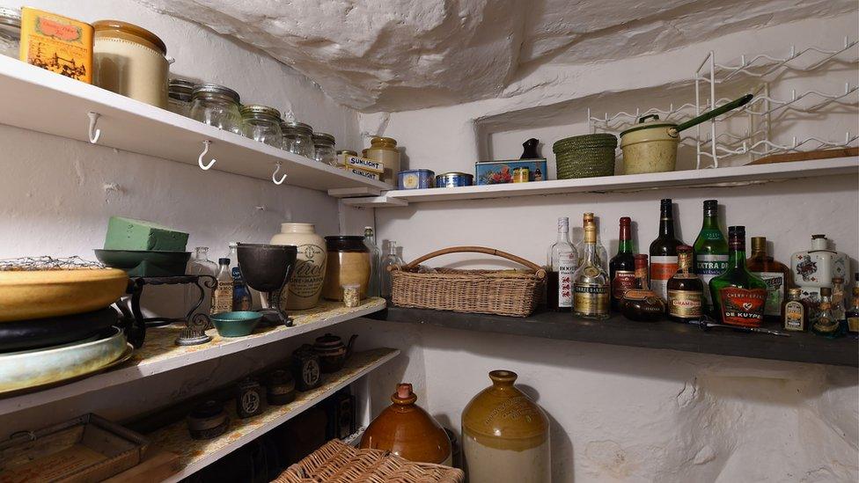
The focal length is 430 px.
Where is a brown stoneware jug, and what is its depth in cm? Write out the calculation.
Pixel: (505, 435)
Endpoints: (490, 372), (517, 482)
Size in pixels = sqrt((517 - 490)**2 + (482 - 372)**2) = 113 px
Real size ~ 32.2 cm
Depth = focal length * real size / size in pixels = 430 * 32.2 / 113 = 122.5 cm
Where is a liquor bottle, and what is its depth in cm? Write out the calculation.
Pixel: (710, 249)
Endpoints: (707, 310), (713, 200)
Size in pixels = sqrt((713 - 707)**2 + (310 - 200)**2) = 110 px
Real size ~ 29.5 cm
Depth = focal length * real size / size in pixels = 430 * 29.5 / 110 = 115.3 cm
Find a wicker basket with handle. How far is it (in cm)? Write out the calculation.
Pixel: (468, 285)
Endpoints: (392, 283), (542, 287)
Size in pixels = sqrt((542 - 392)**2 + (287 - 283)**2) = 150 px
Real size ~ 43.0 cm
Depth = focal length * real size / size in pixels = 430 * 43.0 / 150 = 123.3 cm
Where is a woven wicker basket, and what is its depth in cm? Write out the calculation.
Pixel: (363, 467)
Endpoints: (286, 469), (462, 472)
Size in pixels = sqrt((462 - 286)**2 + (472 - 469)**2) = 176 px
Real size ~ 42.0 cm
Depth = focal length * real size / size in pixels = 430 * 42.0 / 176 = 102.6 cm
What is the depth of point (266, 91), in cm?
126.2
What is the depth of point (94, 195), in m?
0.907
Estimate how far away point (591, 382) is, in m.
1.358
